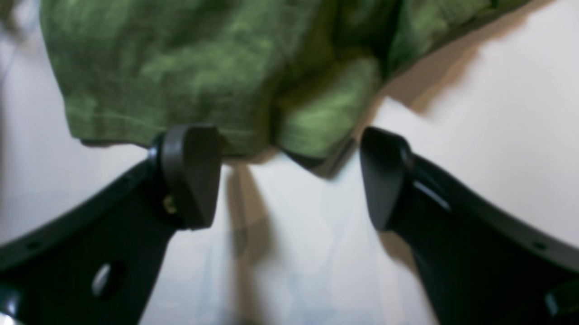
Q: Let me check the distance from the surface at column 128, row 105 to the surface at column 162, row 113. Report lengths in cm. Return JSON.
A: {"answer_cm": 2.5}
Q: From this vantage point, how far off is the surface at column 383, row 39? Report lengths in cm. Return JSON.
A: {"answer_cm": 12.0}
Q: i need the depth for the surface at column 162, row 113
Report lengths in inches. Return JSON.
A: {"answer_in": 5.3}
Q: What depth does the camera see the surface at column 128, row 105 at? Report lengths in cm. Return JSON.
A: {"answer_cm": 14.1}
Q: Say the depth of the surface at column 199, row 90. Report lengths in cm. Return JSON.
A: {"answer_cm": 12.4}
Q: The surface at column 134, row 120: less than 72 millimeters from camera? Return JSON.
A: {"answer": false}
